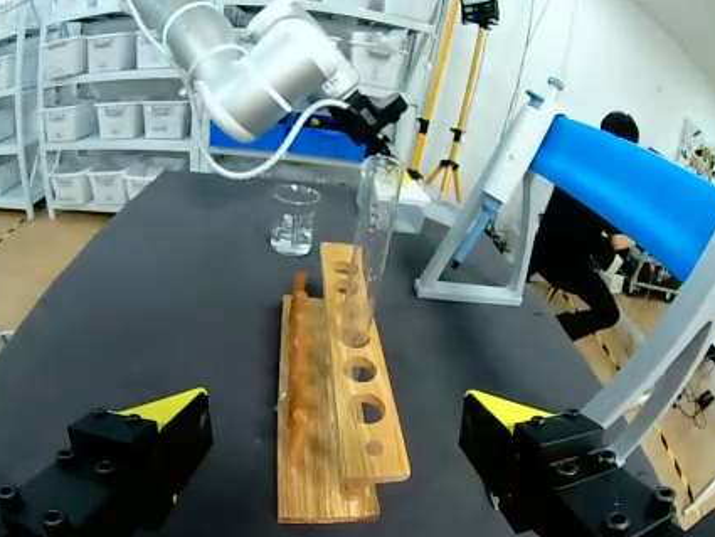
**Question:** i need the depth for the spot at pixel 167,216
Give it in centimeters. A rough figure will do. Reply in plain English.
**Answer:** About 52cm from the camera.

**Question:** How far do you reckon the spot at pixel 167,216 is from the spot at pixel 296,103 in centimeters? A rough figure will do. Reply in plain English.
**Answer:** Looks like 28cm.

**Question:** I'm wondering how far the spot at pixel 301,246 is from the spot at pixel 229,160. Give it in centimeters. A rough figure will do. Reply in plain English.
**Answer:** 179cm or so.

**Question:** Do you think the spot at pixel 490,79 or the spot at pixel 418,101 is closer to the camera? Reply in plain English.
**Answer:** Pretty sure it's the spot at pixel 418,101.

